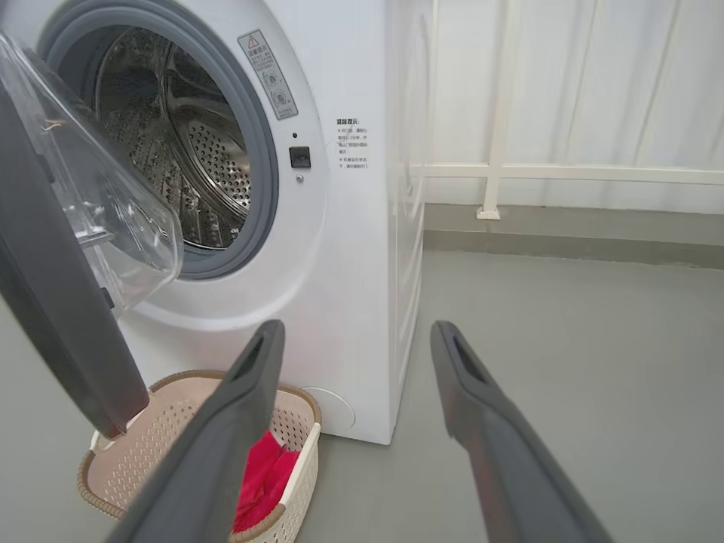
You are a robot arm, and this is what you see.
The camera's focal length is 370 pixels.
Estimate the extra distance from the camera to the basket at (165, 429) compared with the washing machine at (354, 265).
A. 134 mm B. 51 mm C. 83 mm D. 217 mm
A

whats closer to the camera the spot at pixel (50, 415) or the spot at pixel (683, 126)
A. the spot at pixel (683, 126) B. the spot at pixel (50, 415)
B

Between the washing machine at (354, 265) and the spot at pixel (700, 426), how far is it?
A. 1656 mm B. 1077 mm C. 701 mm
C

Going by depth from the camera, is the spot at pixel (293, 50) the nearer one relative to the spot at pixel (700, 426)?
A. Yes B. No
A

If you measured straight from the basket at (165, 429) to the spot at pixel (683, 126) with a ruler, what would you get?
A. 772 mm B. 1586 mm C. 183 mm D. 376 mm
B

Any idea how far the spot at pixel (424, 244) is from the spot at pixel (50, 415)?
A. 1936 mm B. 666 mm C. 390 mm D. 1135 mm
D

Work out how far the spot at pixel (345, 345) is from the camera's viewpoint.
A. 1106 mm B. 511 mm
B

